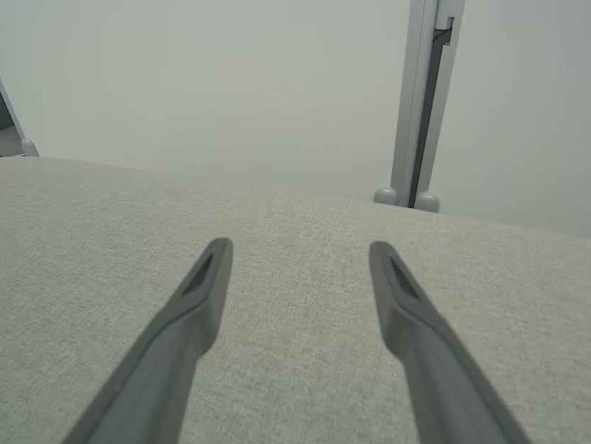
How far off is the spot at pixel (218,215) from whoever took this picture? Use millimetres. approx. 307 millimeters
Which object lies further away from the lens, the spot at pixel (563,27) or the spot at pixel (216,118)? the spot at pixel (216,118)
Depth-wise, the spot at pixel (18,372) or the spot at pixel (140,262): which comes first? the spot at pixel (18,372)
